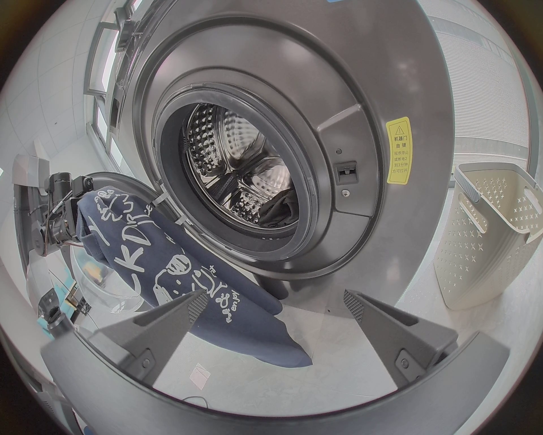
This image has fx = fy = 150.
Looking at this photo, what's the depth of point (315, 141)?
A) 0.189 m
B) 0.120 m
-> B) 0.120 m
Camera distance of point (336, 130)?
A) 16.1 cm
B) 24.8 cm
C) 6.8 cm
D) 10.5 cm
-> D) 10.5 cm
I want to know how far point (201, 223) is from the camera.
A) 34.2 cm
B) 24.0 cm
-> A) 34.2 cm
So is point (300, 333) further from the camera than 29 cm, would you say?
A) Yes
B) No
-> A) Yes
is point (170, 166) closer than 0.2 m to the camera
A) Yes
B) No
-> B) No
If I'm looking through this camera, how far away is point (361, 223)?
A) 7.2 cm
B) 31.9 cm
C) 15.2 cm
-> C) 15.2 cm
